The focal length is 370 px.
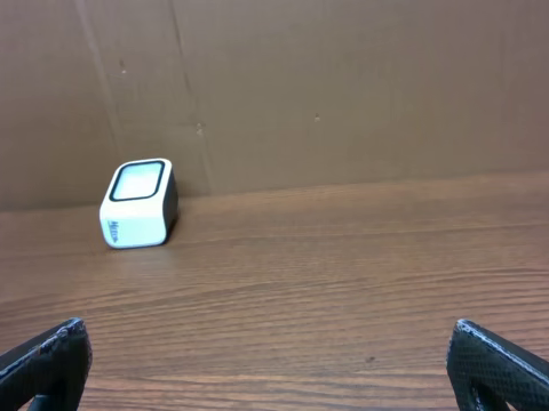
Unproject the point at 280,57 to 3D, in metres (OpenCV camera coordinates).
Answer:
(0.009, -0.220, 0.551)

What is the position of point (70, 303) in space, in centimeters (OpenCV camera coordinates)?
(-23.3, 11.2, 41.7)

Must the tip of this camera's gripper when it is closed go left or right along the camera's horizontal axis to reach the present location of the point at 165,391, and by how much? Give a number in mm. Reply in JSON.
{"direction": "left", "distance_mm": 86}

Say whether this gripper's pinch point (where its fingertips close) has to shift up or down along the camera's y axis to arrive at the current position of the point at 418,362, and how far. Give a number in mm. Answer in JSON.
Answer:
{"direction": "down", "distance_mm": 90}

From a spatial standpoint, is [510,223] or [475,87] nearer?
[510,223]

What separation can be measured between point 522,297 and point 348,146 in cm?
33.2

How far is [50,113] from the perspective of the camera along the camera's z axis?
616 mm

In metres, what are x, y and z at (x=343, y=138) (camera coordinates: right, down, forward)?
(0.111, -0.107, 0.597)

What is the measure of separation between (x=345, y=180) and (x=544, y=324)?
360 mm

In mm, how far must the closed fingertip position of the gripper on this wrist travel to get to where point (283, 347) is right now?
248

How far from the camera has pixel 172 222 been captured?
21.28 inches

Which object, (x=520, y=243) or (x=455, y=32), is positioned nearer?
(x=520, y=243)

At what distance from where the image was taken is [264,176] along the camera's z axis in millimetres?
636

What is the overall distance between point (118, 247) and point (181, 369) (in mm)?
254

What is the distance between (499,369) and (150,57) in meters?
0.603

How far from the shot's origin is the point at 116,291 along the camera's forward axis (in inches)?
16.81

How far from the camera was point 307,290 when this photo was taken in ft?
1.281

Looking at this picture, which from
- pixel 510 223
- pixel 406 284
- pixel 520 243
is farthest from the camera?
pixel 510 223

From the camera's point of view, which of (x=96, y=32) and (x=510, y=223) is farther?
(x=96, y=32)

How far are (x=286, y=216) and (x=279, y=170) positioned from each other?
11.1cm

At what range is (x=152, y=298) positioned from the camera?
0.408 meters

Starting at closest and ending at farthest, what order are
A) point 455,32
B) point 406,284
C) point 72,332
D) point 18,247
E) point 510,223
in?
point 72,332 → point 406,284 → point 510,223 → point 455,32 → point 18,247

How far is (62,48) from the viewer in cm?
56.7

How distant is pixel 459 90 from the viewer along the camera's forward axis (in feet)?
1.813

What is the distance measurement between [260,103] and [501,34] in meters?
0.353

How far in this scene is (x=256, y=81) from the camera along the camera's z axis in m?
0.568

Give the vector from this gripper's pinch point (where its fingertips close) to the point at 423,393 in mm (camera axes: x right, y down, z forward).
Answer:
(111, 103, 176)
